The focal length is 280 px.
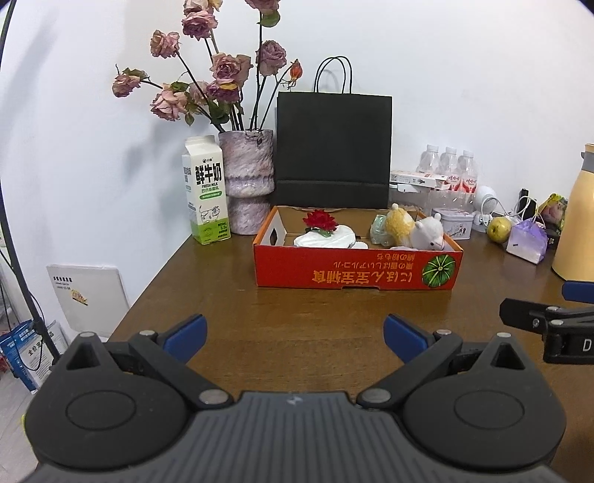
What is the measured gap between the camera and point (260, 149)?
0.562m

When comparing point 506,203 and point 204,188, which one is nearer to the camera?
point 204,188

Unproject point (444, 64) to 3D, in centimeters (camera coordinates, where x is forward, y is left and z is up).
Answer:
(55.9, -41.6, 50.9)

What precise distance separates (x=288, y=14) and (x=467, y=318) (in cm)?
77.6

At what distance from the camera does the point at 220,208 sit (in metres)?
0.585

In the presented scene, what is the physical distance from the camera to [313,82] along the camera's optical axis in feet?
1.982

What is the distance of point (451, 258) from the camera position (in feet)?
1.246

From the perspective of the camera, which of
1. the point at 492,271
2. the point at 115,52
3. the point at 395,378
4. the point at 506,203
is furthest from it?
the point at 506,203

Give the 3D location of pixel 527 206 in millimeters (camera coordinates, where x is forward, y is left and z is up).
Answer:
(628, -724, 130)

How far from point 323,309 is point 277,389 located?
0.149 meters

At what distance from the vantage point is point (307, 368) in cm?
27.5

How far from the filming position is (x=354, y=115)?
21.09 inches

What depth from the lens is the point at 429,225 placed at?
1.430 feet

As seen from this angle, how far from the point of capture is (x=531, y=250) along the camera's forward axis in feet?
1.562

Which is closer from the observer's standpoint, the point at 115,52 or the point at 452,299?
the point at 452,299

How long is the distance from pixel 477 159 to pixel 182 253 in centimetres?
83.5

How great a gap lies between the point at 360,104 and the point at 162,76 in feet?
1.739

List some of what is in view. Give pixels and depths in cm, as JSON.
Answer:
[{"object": "matte black paper bag", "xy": [334, 149], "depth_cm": 56.8}, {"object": "white-and-green milk carton", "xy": [205, 190], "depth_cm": 55.0}, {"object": "fluffy white-and-yellow alpaca plush", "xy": [416, 227], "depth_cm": 45.2}, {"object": "shallow red cardboard box", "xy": [356, 269], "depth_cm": 40.0}, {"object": "red fabric flower", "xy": [320, 220], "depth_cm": 46.3}, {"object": "brown wooden table", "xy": [223, 297], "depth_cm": 40.3}]
